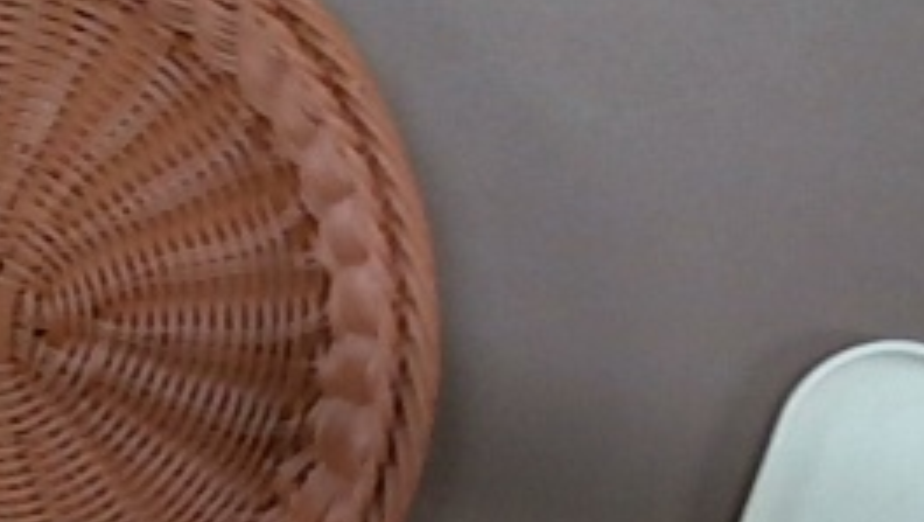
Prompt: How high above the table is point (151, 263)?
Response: 0.6 in

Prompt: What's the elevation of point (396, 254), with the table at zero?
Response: 2.2 in

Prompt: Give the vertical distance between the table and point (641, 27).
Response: 0.0 in

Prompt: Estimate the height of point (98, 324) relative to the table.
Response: 0.6 in

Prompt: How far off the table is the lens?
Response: 17.2 in

